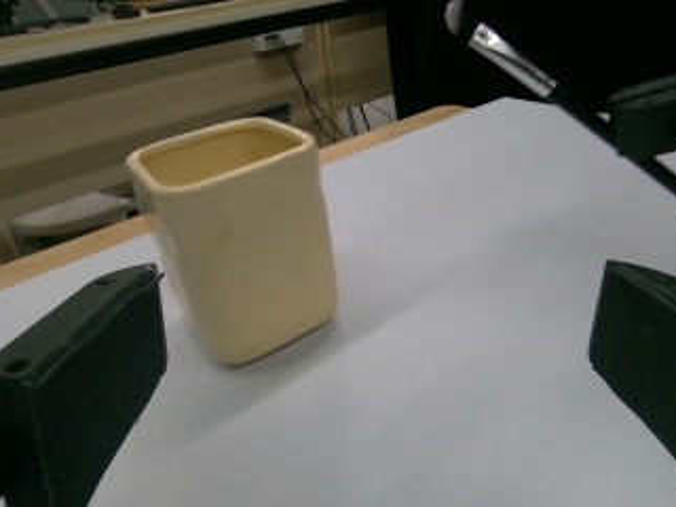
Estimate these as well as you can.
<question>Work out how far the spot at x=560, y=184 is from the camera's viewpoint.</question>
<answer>392 millimetres.</answer>
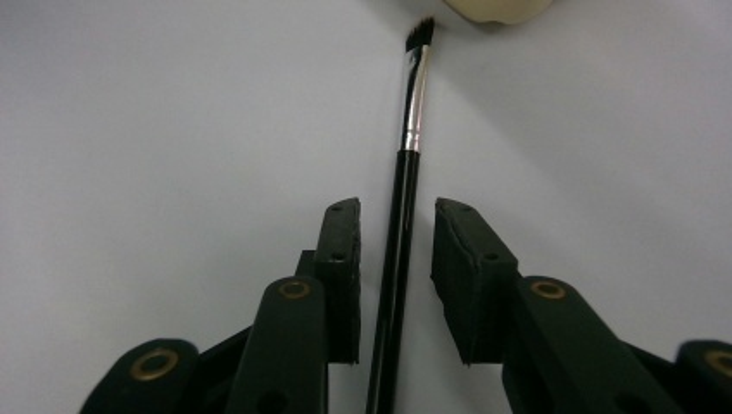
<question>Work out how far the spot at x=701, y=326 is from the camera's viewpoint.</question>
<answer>110 millimetres.</answer>
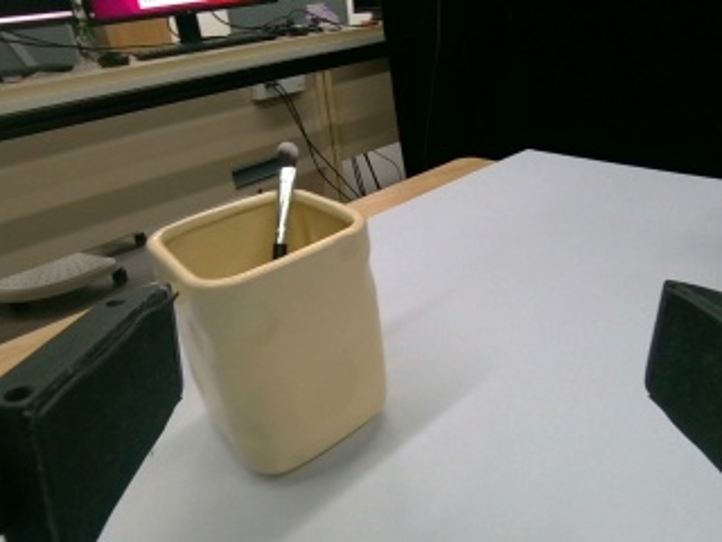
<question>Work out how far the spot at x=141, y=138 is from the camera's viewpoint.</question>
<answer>1301 millimetres.</answer>
